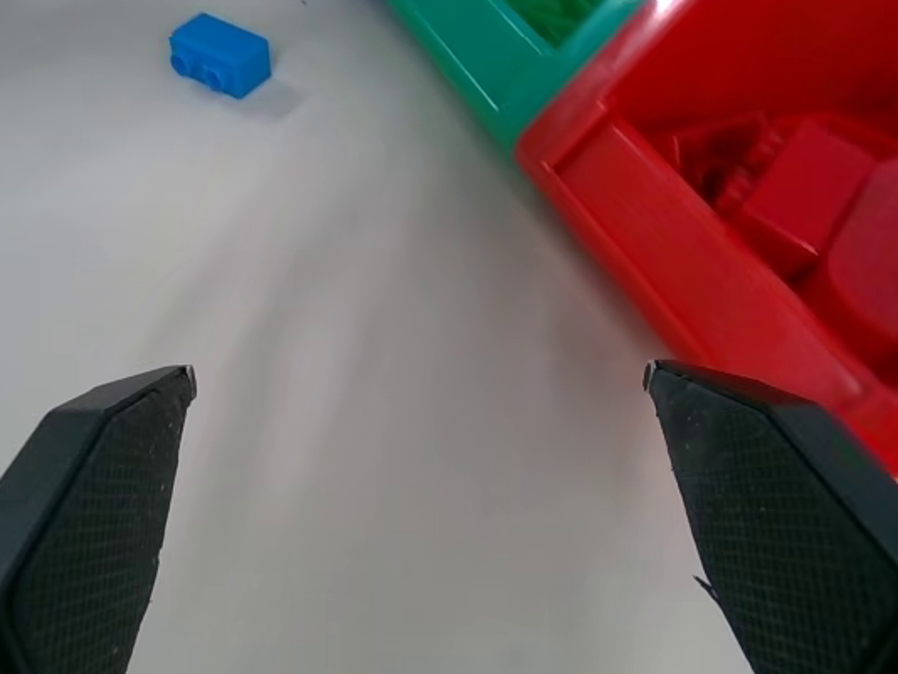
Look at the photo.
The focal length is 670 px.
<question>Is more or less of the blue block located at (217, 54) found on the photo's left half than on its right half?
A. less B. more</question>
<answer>B. more</answer>
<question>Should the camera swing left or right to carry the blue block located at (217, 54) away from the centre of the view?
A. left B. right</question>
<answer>B. right</answer>
